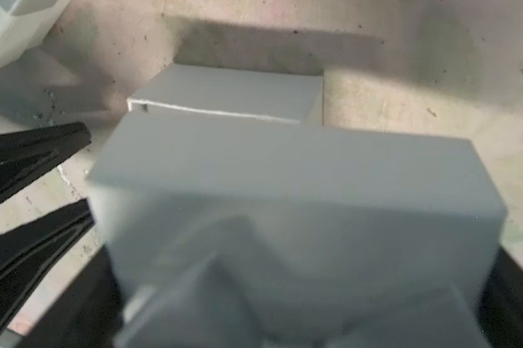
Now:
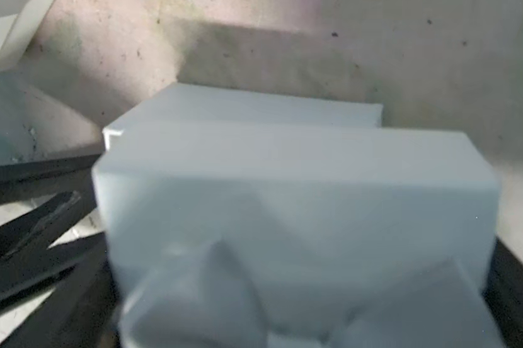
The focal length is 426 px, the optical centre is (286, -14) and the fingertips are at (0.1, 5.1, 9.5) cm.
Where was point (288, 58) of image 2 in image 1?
[262, 47]
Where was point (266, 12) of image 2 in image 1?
[246, 13]
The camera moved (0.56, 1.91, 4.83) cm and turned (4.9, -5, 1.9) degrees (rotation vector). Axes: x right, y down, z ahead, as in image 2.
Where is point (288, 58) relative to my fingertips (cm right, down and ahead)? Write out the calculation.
Same point in image 1: (262, 47)
Lens distortion: small
Without the rotation = (262, 47) rotated by (-4.9, 5, -1.9) degrees = (302, 85)
Parallax in y = 85 − 58 = 27 px
Pixels from centre = 85 − (-14) = 99 px
Depth = (focal length × move down − pixels from centre × move ahead) / parallax = (426 × 1.91 − 99 × 4.83) / 27 = (813.66 − 478.17) / 27 = 335.49 / 27 = 12.4 cm
Right of the camera = (x − centre x) × depth / focal length = (288 − 286) × 12.4 / 426 = 0.1 cm
Down from the camera = (y − centre y) × depth / focal length = (58 − (-14)) × 12.4 / 426 = 2.1 cm
From the fingertips = (right, down, depth) − fingertips = (0.1, 2.1, 12.4) − (0.1, 5.1, 9.5) = (0.0, -3.0, 2.9) cm
Between the fingers? no
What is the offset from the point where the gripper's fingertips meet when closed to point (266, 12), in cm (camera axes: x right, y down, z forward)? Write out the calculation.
Same point in image 1: (246, 13)
Lens distortion: small
Without the rotation = (246, 13) rotated by (-4.9, 5, -1.9) degrees = (285, 50)
Parallax in y = 50 − 12 = 38 px
Pixels from centre = 50 − (-14) = 64 px
Depth = (focal length × move down − pixels from centre × move ahead) / parallax = (426 × 1.91 − 64 × 4.83) / 38 = (813.66 − 309.12) / 38 = 504.54 / 38 = 13.3 cm
Right of the camera = (x − centre x) × depth / focal length = (266 − 286) × 13.3 / 426 = -0.6 cm
Down from the camera = (y − centre y) × depth / focal length = (12 − (-14)) × 13.3 / 426 = 0.8 cm
From the fingertips = (right, down, depth) − fingertips = (-0.6, 0.8, 13.3) − (0.1, 5.1, 9.5) = (-0.7, -4.3, 3.8) cm
Between the fingers? no
